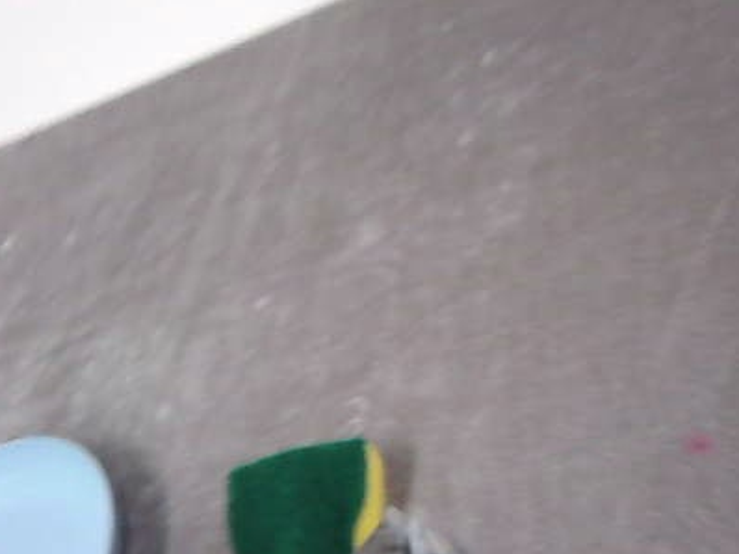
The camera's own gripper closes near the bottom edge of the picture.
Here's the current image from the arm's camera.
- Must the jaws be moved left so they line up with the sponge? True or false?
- true
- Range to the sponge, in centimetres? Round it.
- 34 cm
